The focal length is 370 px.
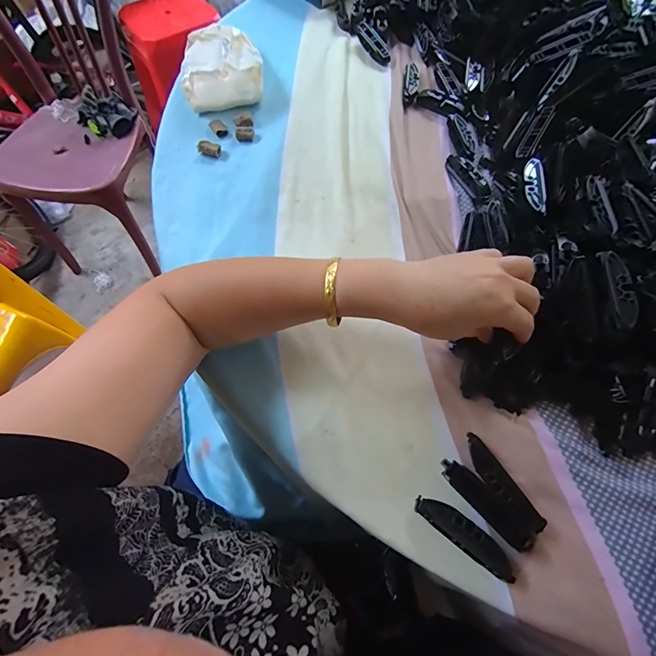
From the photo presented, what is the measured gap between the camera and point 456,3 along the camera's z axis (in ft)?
1.710

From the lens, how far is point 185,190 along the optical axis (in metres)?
0.443

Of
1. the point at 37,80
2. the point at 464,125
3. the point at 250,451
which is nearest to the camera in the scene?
the point at 250,451

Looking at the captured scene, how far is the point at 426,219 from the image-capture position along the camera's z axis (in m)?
0.416

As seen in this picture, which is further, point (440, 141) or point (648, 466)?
point (440, 141)

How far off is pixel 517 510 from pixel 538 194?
298 mm

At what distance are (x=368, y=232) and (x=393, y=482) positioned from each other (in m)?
0.258

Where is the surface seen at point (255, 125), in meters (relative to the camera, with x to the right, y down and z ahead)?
(-0.096, -0.271, 0.490)

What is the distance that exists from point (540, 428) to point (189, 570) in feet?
0.949

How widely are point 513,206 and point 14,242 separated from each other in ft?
6.024

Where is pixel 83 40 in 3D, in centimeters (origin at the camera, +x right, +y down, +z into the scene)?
(-85.1, -99.9, 127.8)

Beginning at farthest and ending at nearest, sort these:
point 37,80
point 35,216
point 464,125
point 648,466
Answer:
point 35,216 > point 37,80 > point 464,125 > point 648,466

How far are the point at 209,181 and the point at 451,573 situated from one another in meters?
0.471

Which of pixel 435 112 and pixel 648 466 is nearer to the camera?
pixel 648 466

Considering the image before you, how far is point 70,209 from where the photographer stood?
1629mm

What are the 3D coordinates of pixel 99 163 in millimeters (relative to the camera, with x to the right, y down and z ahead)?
(-692, -499, 1114)

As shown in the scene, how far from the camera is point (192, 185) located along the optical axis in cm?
44.6

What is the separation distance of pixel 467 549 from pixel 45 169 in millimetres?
1414

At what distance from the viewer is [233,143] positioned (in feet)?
1.583

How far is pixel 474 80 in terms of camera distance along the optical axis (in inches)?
18.98

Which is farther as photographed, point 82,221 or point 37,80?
point 82,221

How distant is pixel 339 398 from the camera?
335 mm

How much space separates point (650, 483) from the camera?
30.0 cm
